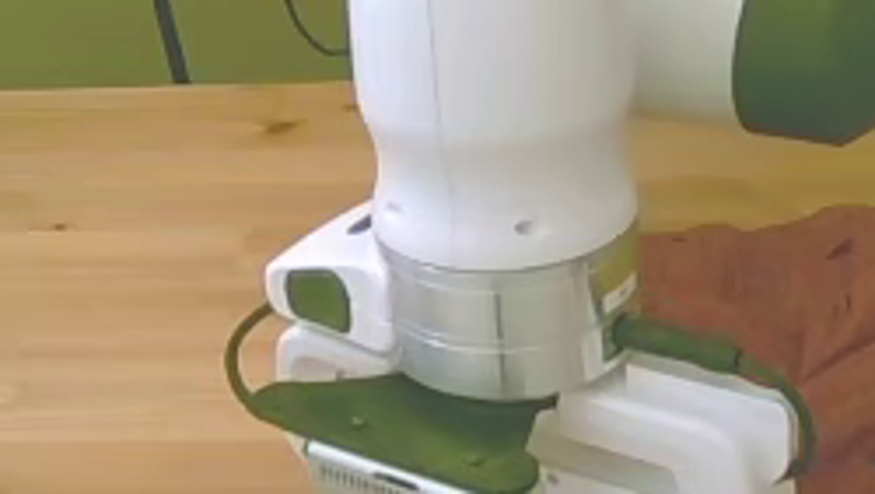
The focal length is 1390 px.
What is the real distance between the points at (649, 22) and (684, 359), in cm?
11.1
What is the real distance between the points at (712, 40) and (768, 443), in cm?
13.1
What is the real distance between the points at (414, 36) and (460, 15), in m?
0.02
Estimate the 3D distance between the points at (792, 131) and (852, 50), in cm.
4.2
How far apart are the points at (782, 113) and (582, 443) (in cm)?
12.8
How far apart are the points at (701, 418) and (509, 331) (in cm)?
6.6
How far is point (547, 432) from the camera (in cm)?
46.7
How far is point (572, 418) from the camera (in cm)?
45.5
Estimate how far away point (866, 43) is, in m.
0.44
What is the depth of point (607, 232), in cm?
43.2
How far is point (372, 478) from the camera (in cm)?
52.2
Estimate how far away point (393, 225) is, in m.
0.43
